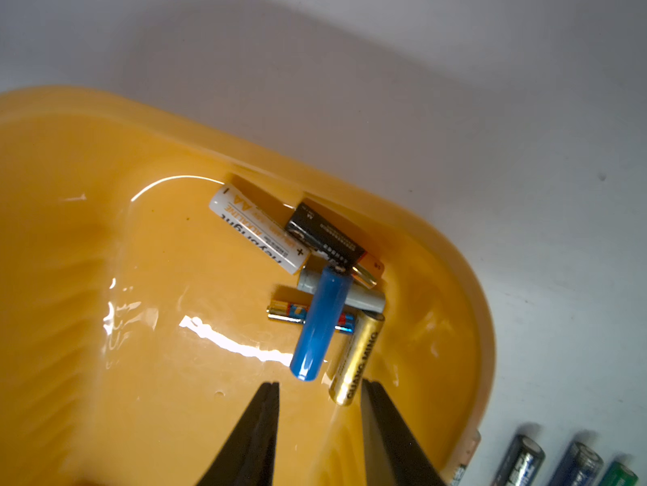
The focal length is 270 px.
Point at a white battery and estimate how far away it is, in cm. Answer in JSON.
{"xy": [232, 206], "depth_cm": 11.8}
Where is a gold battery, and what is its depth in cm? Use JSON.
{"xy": [369, 322], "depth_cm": 13.1}
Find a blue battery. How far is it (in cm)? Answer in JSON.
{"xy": [334, 284], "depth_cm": 11.9}
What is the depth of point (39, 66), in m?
0.115
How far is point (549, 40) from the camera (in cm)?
11.7
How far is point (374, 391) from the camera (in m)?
0.086
